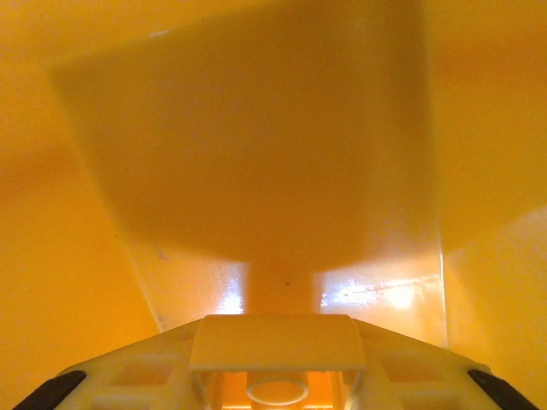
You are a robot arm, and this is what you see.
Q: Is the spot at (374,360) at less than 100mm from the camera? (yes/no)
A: Yes
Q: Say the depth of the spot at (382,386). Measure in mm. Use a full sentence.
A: The range from the camera to the spot at (382,386) is 59mm.
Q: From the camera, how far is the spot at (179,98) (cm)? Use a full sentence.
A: Along the camera's viewing axis, the spot at (179,98) is 8.7cm out.
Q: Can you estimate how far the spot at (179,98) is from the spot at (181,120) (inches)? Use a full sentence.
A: As the crow flies, the spot at (181,120) to the spot at (179,98) is 0.2in.
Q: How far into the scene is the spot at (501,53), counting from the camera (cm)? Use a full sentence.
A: Measured from the camera, the spot at (501,53) is 6.7cm away.
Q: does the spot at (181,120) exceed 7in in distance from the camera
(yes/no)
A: No
